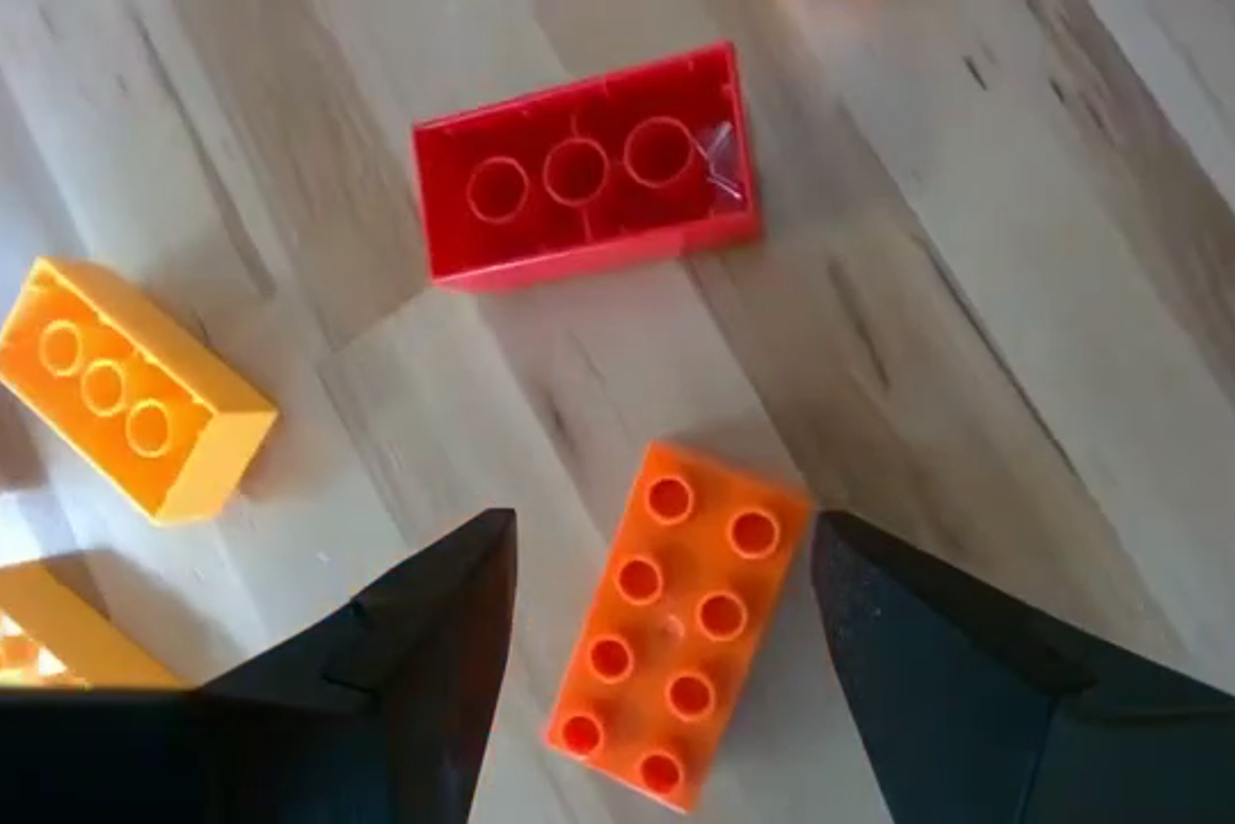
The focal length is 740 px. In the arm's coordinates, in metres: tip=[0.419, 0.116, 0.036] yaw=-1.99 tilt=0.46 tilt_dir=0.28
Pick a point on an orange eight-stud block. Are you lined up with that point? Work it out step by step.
Orange eight-stud block: pixel (673, 619)
Where the gripper would land: (710, 524)
Error right in the image ≈ -0.007 m
Error up in the image ≈ -0.017 m
Image right, in the arm's axes = (cos(yaw), sin(yaw)) = (cos(-1.99), sin(-1.99)) = (-0.407, -0.913)
Image up, in the arm's axes = (-sin(yaw), cos(yaw)) = (0.913, -0.407)
Move = error right · image right + error up · image up = -0.007 · (-0.407, -0.913) + (-0.017) · (0.913, -0.407) = (-0.013, 0.013) m
Goal = tip + move = (0.419, 0.116) + (-0.013, 0.013) = (0.406, 0.129) m
Distance to move = √((-0.013)² + 0.013²) = 0.018 m
Lined up (within 0.02 m)? 0.018 < 0.02, so yes
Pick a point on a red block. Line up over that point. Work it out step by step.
Red block: pixel (586, 168)
Where the gripper would land: (710, 524)
Error right in the image ≈ -0.022 m
Error up in the image ≈ 0.066 m
Image right, in the arm's axes = (cos(yaw), sin(yaw)) = (cos(-1.99), sin(-1.99)) = (-0.407, -0.913)
Image up, in the arm's axes = (-sin(yaw), cos(yaw)) = (0.913, -0.407)
Move = error right · image right + error up · image up = -0.022 · (-0.407, -0.913) + 0.066 · (0.913, -0.407) = (0.069, -0.007) m
Goal = tip + move = (0.419, 0.116) + (0.069, -0.007) = (0.488, 0.109) m
Distance to move = √(0.069² + (-0.007)²) = 0.069 m
Lined up before moving (within 0.02 m)? 0.069 ≥ 0.02, so no
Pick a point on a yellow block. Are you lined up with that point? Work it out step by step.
Yellow block: pixel (126, 383)
Where the gripper would land: (710, 524)
Error right in the image ≈ -0.132 m
Error up in the image ≈ 0.028 m
Image right, in the arm's axes = (cos(yaw), sin(yaw)) = (cos(-1.99), sin(-1.99)) = (-0.407, -0.913)
Image up, in the arm's axes = (-sin(yaw), cos(yaw)) = (0.913, -0.407)
Move = error right · image right + error up · image up = -0.132 · (-0.407, -0.913) + 0.028 · (0.913, -0.407) = (0.079, 0.109) m
Goal = tip + move = (0.419, 0.116) + (0.079, 0.109) = (0.498, 0.225) m
Distance to move = √(0.079² + 0.109²) = 0.135 m
Lined up (within 0.02 m)? 0.135 ≥ 0.02, so no
